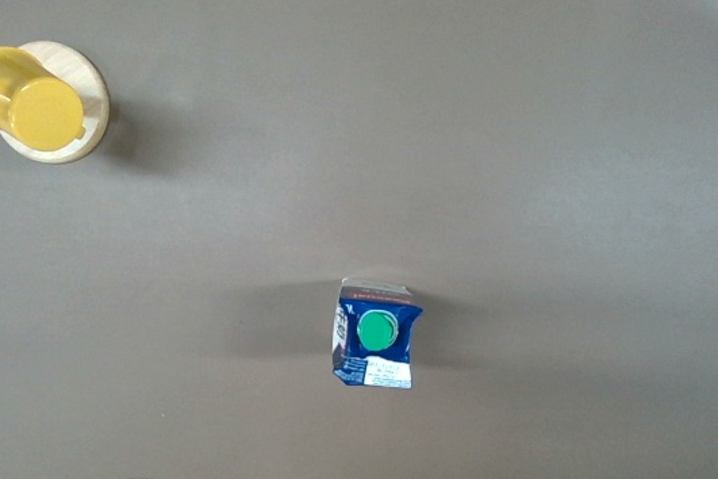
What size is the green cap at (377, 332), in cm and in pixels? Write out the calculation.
Actual size ≈ 3.3 cm
Opposite edges: (377, 310), (377, 351)
Size in pixels = 351 − 310 = 41 px
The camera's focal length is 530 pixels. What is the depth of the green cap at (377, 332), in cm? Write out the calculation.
Depth = focal length × actual size / size in pixels = 530 × 3.3 / 41 = 42.7 cm
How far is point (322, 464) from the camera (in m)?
0.658
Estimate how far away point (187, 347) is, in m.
0.637
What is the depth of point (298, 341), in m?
0.635
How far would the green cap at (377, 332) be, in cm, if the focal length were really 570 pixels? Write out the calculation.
Depth = focal length × actual size / size in pixels = 570 × 3.3 / 41 = 45.9 cm
